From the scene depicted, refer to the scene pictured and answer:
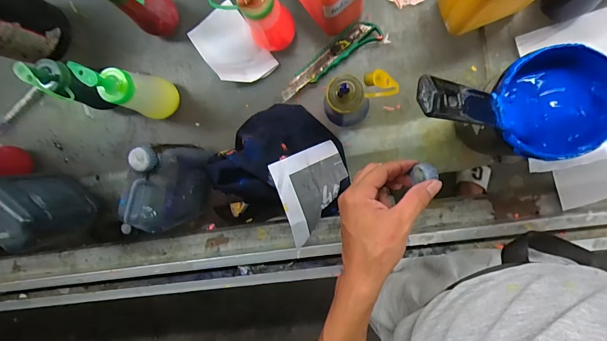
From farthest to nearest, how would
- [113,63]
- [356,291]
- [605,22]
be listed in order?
1. [113,63]
2. [605,22]
3. [356,291]

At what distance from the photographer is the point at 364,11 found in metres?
0.483

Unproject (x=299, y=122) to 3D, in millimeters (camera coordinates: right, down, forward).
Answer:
(-6, -71, 489)

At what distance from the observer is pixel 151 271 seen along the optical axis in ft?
1.666

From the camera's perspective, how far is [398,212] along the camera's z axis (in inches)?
13.02

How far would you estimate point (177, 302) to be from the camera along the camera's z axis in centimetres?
139.4

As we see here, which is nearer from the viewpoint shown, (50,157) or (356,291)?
(356,291)

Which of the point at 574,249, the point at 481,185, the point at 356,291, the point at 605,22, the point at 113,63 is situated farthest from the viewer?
the point at 481,185

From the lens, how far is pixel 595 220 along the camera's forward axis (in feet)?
1.430

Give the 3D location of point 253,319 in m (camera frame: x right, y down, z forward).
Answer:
(-0.210, 0.627, 1.385)

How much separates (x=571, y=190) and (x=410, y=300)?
0.919 ft

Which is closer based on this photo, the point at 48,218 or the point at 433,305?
the point at 433,305

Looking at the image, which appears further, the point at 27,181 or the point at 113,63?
the point at 113,63

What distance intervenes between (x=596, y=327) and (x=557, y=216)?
0.801 ft

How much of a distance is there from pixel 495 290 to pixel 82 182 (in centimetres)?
61.1

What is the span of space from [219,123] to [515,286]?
0.434 m

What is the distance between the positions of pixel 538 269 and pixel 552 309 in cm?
5.3

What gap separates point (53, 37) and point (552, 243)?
0.726 meters

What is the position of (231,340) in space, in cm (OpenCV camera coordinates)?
(-30.0, 71.2, 137.9)

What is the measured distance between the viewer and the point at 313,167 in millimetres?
481

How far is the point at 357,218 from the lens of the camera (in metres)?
0.331

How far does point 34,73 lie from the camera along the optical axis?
0.398 meters

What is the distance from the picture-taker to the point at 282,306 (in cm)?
138.7
